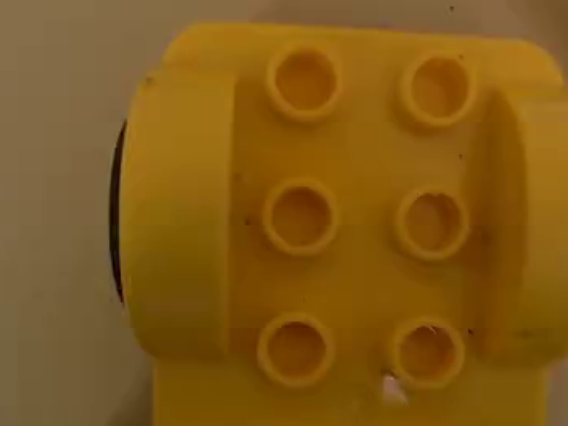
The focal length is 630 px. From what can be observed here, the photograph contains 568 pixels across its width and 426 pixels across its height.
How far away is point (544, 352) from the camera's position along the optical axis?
71mm

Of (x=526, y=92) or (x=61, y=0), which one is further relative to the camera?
(x=61, y=0)

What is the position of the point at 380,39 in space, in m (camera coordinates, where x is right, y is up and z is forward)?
(0.011, 0.020, 0.075)

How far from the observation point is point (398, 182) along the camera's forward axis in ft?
0.244

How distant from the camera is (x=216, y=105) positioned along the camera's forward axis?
68mm

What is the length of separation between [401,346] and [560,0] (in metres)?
0.062

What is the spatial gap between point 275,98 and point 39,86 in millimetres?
45

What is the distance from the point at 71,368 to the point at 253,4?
63mm

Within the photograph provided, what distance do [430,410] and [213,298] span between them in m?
0.030

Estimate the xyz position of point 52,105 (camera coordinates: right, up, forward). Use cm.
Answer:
(-3.5, 1.6, 9.9)

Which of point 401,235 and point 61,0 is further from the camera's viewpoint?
point 61,0

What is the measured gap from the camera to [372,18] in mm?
99

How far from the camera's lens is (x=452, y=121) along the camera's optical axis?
2.86 inches

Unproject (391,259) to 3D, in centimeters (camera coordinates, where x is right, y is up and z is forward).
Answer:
(1.3, -0.6, 7.4)

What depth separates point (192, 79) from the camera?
0.230 feet

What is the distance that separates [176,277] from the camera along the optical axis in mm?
67

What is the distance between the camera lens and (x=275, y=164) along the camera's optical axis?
74 mm

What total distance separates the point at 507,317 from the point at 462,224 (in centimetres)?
1.2

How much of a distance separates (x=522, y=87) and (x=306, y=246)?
3.2 centimetres

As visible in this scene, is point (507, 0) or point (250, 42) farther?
point (507, 0)

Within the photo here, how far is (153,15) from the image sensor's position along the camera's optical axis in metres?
0.099
